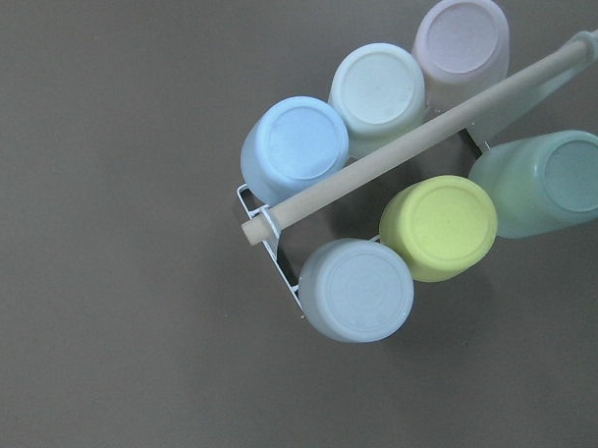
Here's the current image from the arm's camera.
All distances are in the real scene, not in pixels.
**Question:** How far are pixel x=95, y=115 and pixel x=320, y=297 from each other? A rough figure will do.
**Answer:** 30 centimetres

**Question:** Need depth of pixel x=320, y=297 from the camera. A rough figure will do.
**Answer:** 26 centimetres

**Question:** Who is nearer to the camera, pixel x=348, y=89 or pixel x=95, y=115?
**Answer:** pixel x=348, y=89

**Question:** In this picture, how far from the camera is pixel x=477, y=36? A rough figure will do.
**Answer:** 29 centimetres

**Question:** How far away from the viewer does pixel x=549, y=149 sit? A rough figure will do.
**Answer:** 27 centimetres

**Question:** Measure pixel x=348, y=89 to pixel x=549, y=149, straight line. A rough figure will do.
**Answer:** 13 centimetres

